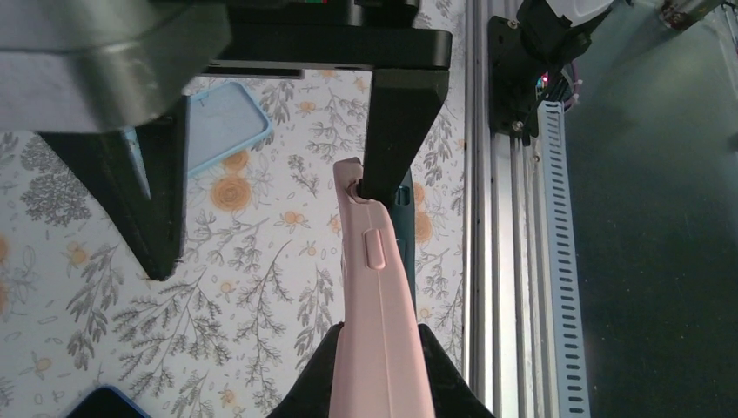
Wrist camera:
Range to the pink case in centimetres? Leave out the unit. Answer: 7.1
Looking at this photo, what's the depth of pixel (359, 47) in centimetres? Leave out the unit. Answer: 9.4
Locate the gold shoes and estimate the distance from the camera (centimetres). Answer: not in the image
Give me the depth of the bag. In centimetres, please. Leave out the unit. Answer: not visible
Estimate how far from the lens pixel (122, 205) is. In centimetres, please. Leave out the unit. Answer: 11.3
